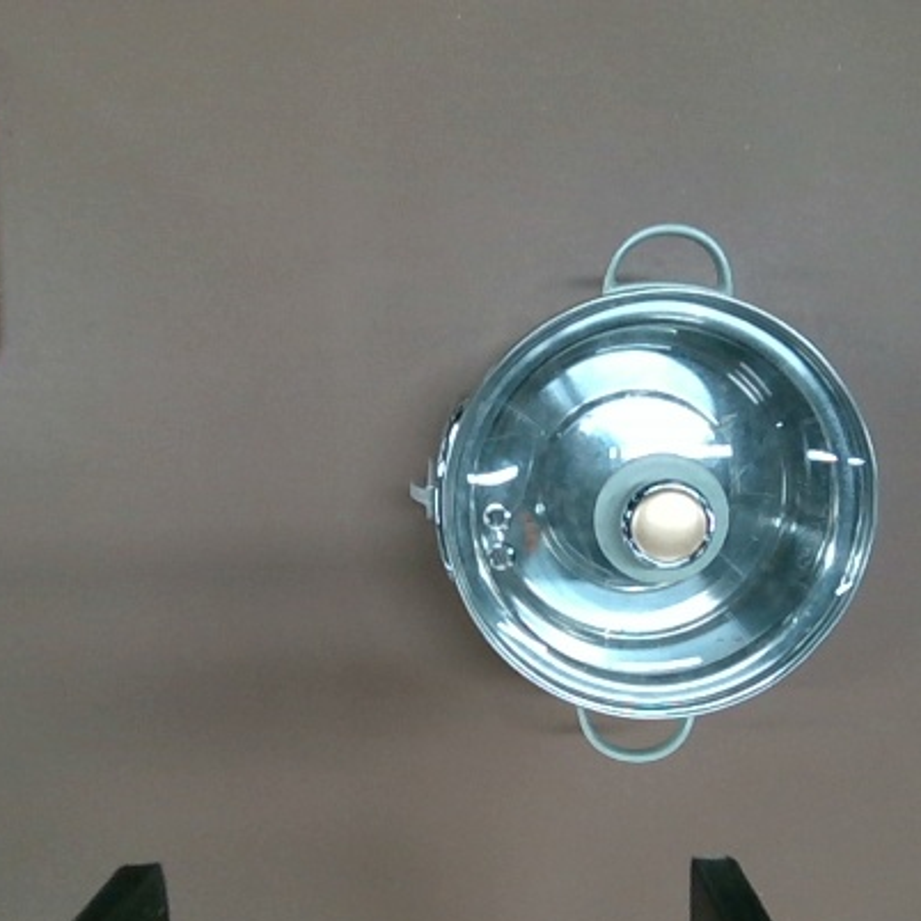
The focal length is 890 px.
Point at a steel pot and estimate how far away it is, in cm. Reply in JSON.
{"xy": [649, 493], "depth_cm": 44.0}
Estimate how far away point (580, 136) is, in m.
0.584
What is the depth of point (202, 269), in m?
0.613
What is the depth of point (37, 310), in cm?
62.3
